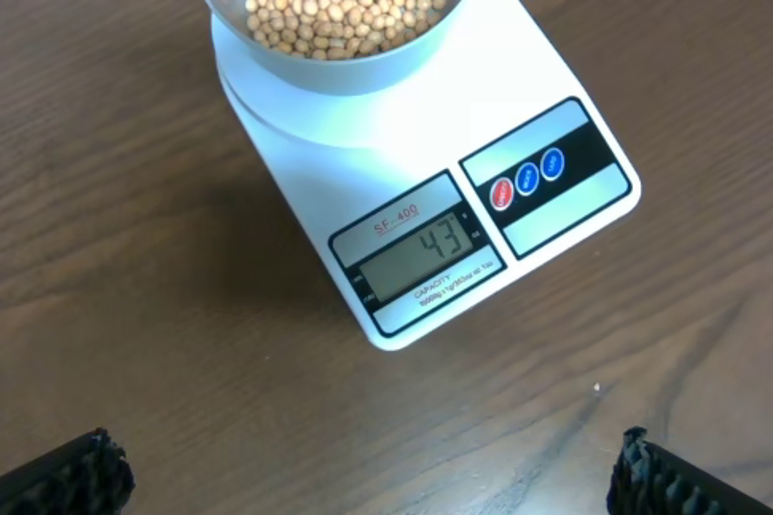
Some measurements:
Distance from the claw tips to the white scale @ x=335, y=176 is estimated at seven inches.
